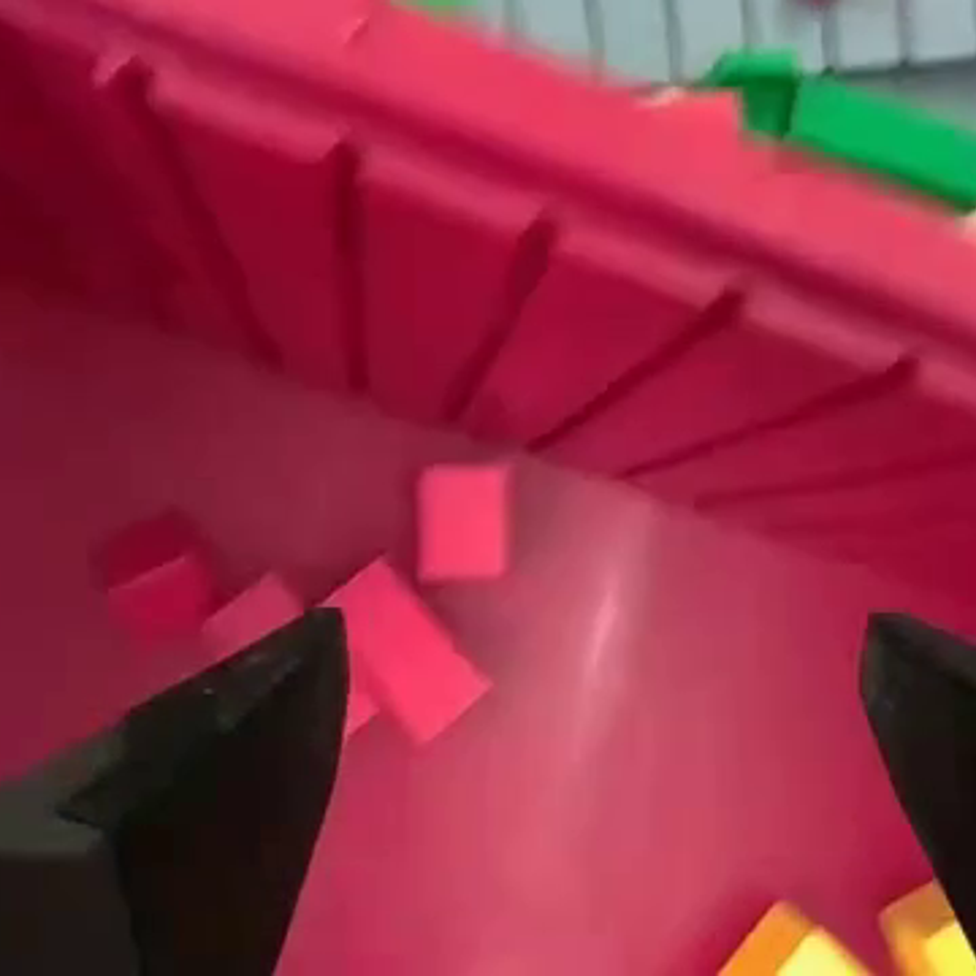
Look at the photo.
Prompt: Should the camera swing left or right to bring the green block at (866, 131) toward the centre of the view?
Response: Right.

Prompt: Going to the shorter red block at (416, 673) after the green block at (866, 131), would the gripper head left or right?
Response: Left.

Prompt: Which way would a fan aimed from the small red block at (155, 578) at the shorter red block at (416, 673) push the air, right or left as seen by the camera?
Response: Right.

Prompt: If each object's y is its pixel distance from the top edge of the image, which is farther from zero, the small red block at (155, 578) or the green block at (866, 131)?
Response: The small red block.

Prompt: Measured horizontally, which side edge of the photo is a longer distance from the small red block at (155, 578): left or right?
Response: Right.

